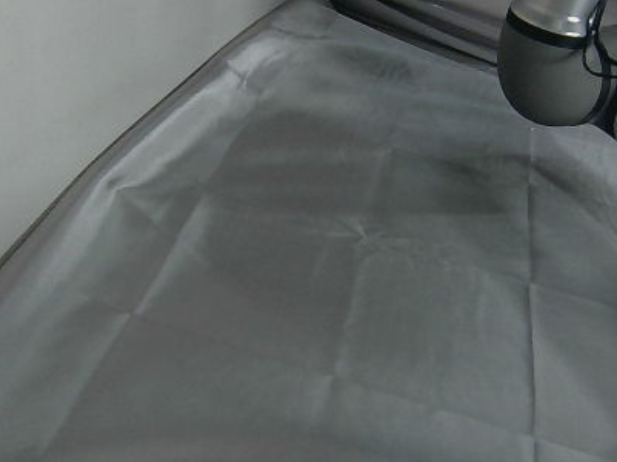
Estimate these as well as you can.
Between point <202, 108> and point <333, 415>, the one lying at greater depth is point <202, 108>.
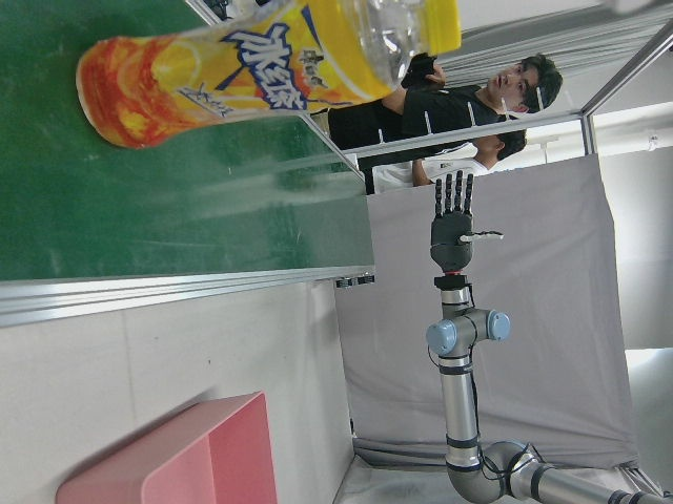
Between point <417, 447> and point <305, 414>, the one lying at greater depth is point <417, 447>.
